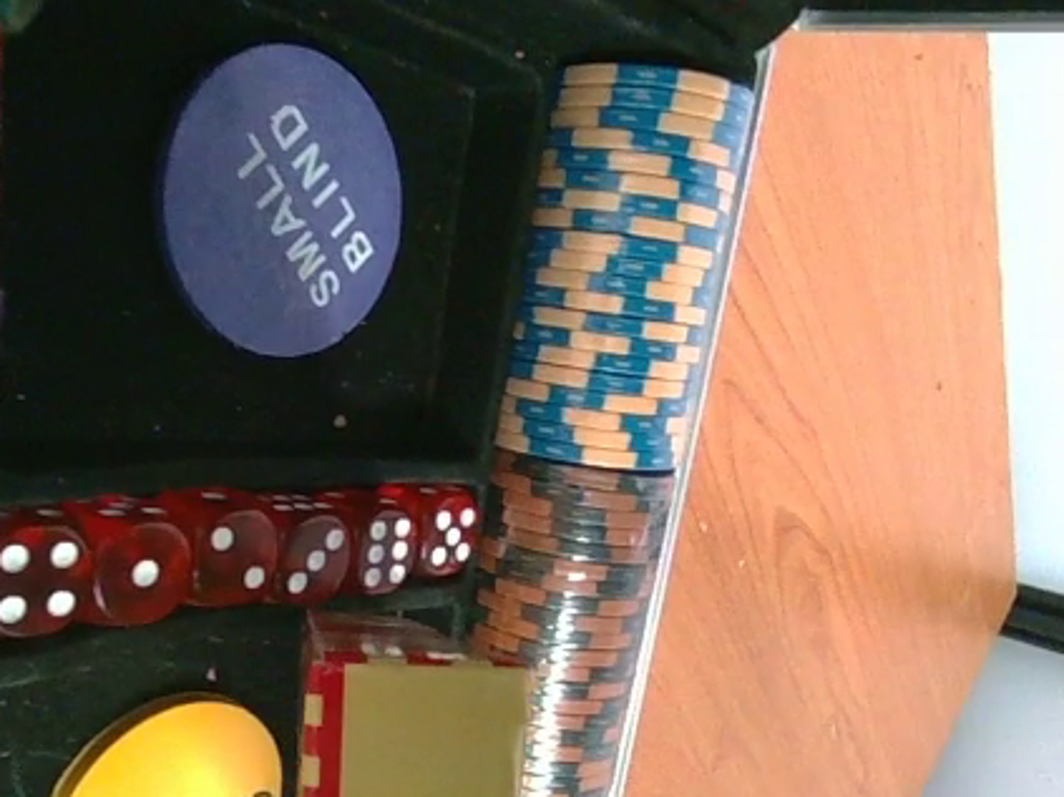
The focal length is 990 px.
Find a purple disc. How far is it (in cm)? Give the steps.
Location: (285, 202)
Opposite edges: (281, 46), (281, 355)
Size in the image = 355 - 46 = 309 px
True size ≈ 4.7 cm
Depth = focal length · true size / size in the image = 990 · 4.7 / 309 = 15.1 cm
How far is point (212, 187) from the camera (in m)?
0.147
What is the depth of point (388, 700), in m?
0.088
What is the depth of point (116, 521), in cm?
13.9
